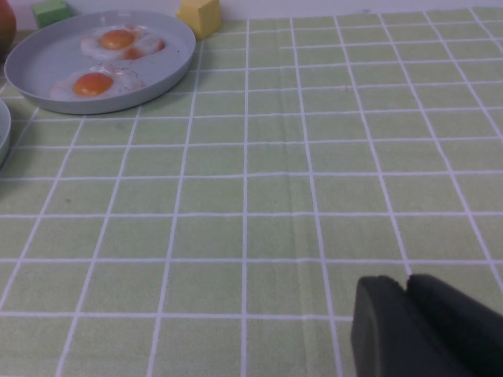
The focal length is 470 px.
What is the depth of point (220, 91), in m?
0.44
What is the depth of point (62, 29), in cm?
52.7
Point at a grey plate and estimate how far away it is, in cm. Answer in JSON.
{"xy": [46, 58], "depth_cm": 50.5}
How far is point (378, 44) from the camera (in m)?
0.48
